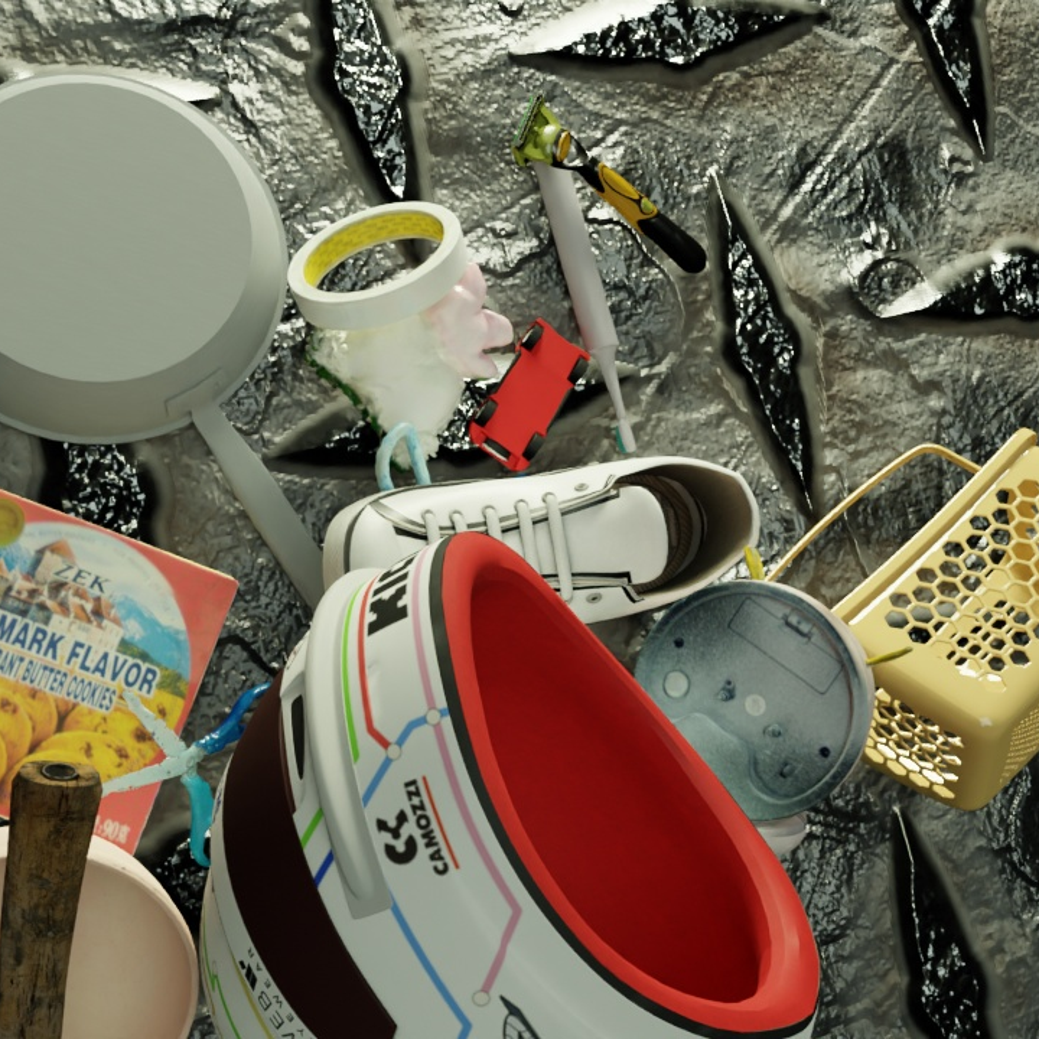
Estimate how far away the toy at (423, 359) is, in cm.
71.1
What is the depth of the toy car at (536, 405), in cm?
73.3
